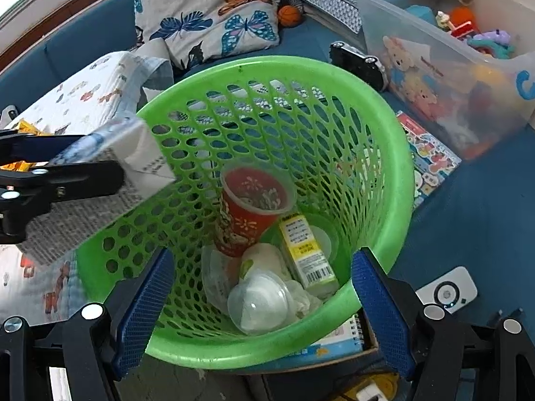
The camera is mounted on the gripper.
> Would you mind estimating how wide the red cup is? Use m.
0.074 m
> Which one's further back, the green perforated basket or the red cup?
the red cup
